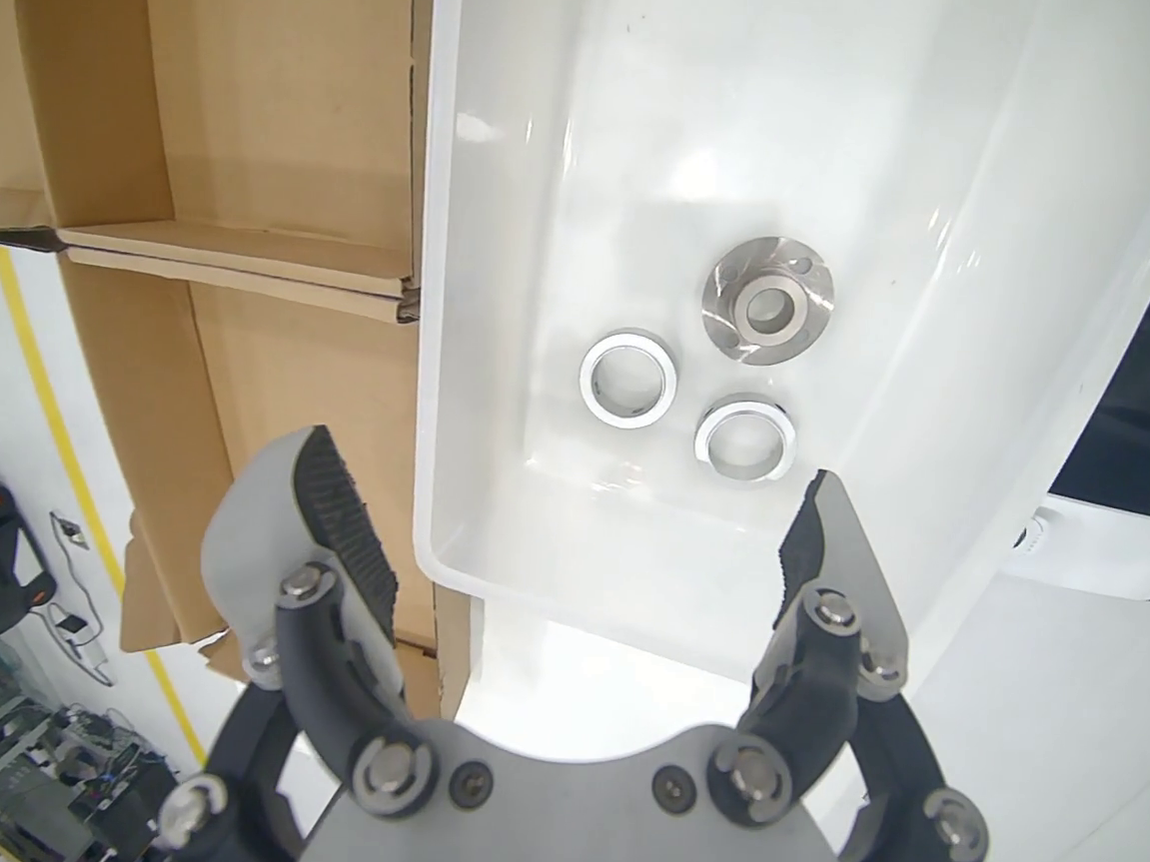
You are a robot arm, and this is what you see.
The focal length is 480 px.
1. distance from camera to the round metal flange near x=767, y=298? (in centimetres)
20.3
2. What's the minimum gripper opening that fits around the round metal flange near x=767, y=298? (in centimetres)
5.5
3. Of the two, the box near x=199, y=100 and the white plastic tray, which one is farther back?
box
